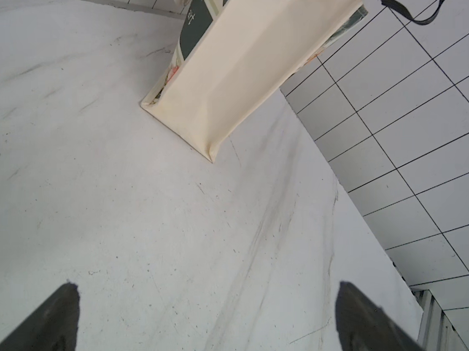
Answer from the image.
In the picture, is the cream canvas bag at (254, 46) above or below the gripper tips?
above
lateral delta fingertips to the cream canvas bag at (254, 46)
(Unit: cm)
right 6.5
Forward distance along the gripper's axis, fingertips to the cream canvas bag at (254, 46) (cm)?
27.9
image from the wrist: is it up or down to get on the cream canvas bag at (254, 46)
up
